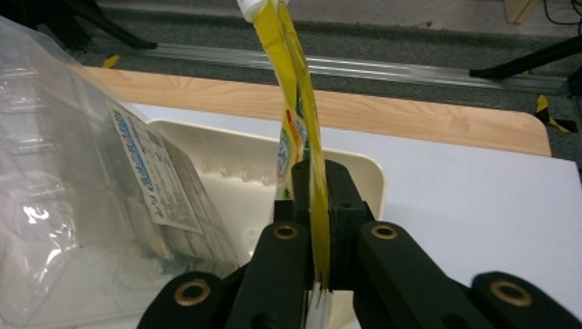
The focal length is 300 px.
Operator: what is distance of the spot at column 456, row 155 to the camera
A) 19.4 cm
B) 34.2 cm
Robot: B
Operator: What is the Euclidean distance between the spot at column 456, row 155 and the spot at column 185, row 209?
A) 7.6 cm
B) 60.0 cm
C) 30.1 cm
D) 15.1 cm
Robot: C
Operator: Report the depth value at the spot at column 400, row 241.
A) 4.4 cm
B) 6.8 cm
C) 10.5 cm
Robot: B
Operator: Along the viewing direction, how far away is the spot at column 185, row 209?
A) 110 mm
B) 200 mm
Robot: B
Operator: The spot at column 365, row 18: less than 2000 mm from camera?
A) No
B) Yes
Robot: B
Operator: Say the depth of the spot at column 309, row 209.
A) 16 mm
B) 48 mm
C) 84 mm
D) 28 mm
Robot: C
